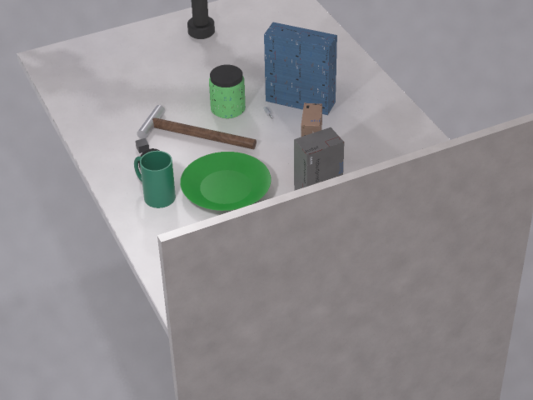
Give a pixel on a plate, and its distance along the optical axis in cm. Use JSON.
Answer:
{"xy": [225, 181], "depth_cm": 270.6}

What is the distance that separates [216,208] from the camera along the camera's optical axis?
2608mm

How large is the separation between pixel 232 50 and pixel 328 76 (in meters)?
0.400

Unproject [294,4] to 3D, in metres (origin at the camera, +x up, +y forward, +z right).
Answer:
(0.553, 3.284, 0.079)

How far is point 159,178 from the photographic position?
2589 millimetres

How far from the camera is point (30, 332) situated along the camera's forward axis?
3259 mm

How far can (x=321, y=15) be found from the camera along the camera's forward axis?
127.53 inches

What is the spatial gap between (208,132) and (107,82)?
36.9cm

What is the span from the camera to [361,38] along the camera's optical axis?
433.6 cm

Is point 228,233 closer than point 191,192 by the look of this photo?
Yes

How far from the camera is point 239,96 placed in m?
2.856

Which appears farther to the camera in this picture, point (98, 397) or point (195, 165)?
point (98, 397)

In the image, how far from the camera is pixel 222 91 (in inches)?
111.43

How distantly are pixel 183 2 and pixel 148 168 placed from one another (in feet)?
6.667

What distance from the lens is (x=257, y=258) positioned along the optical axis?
7.471 feet

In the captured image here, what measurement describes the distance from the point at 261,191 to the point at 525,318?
3.351ft

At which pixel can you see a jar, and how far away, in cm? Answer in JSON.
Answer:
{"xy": [226, 92], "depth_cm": 283.1}

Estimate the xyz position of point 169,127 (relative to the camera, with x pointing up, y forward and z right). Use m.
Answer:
(0.176, 2.841, -0.238)

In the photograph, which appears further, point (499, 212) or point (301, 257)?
point (499, 212)
